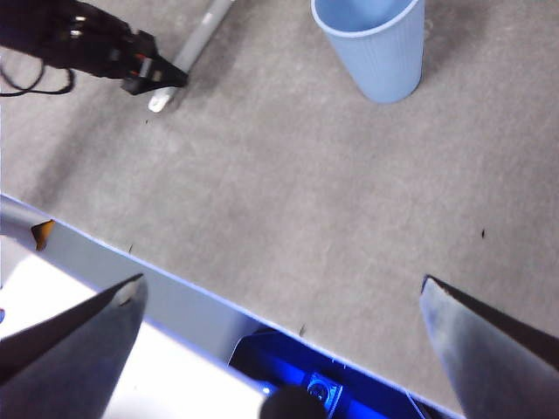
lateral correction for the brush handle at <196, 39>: Left
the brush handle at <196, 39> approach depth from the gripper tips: 0.416 m
